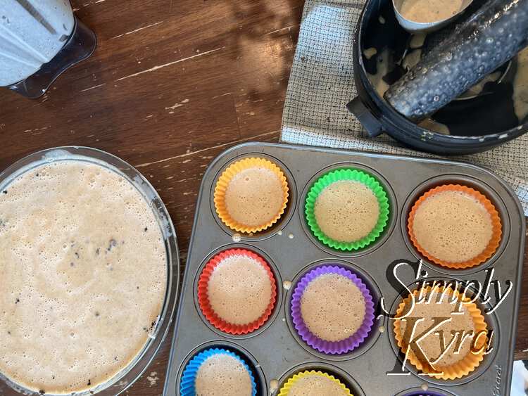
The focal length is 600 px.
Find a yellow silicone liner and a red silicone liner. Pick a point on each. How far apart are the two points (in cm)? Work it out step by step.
Yellow silicone liner: at (462, 363), depth ≈ 44.9 cm
Red silicone liner: at (205, 297), depth ≈ 47.2 cm
Difference in the image plane ≈ 20.0 cm
Depth difference = 47.2 - 44.9 = 2.3 cm
Straight-line distance = √(difference in the image plane² + depth difference²) = √(20.0² + 2.3²) = 20.1 cm
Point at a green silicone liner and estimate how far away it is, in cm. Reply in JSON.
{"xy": [355, 178], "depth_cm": 46.9}
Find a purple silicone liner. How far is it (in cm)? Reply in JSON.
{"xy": [310, 335], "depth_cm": 46.2}
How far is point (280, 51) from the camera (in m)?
0.500
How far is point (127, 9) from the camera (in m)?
0.519
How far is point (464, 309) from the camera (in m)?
0.453
